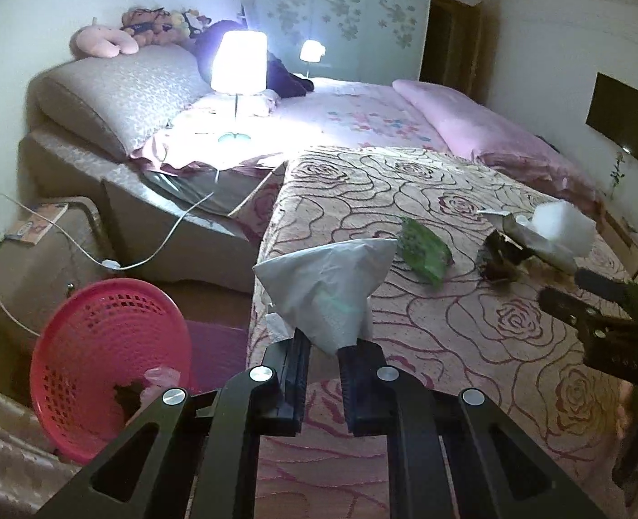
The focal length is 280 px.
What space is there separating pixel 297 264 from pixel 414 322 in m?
0.123

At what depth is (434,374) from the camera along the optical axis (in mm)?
160

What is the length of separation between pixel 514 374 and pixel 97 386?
1.489 ft

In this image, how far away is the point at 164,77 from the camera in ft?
2.867

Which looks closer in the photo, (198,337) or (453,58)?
(198,337)

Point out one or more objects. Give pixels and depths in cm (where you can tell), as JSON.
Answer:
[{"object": "beige nightstand", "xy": [34, 250]}, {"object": "pink mesh basket", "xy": [107, 359]}, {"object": "wardrobe", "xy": [343, 19], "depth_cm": 249.3}, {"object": "rose-patterned blanket", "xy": [456, 341], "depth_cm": 17.8}, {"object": "dark torn packet", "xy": [504, 260], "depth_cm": 21.1}, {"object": "crumpled white tissue", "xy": [327, 284], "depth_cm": 9.7}]

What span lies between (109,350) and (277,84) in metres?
1.470

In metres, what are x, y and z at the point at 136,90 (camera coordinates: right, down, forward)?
(-0.666, -0.607, 0.713)

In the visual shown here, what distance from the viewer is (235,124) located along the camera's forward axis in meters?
0.906

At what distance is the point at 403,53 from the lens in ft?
8.959

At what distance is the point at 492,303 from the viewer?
0.676ft

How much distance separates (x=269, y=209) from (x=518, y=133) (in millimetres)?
1254

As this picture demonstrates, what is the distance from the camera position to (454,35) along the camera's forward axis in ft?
8.774

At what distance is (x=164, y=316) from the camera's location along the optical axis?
0.257 meters

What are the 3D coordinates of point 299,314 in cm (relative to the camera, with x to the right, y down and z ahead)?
(-0.7, 1.9, 9.6)

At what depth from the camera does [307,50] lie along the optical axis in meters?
1.888

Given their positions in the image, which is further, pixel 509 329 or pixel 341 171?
pixel 341 171
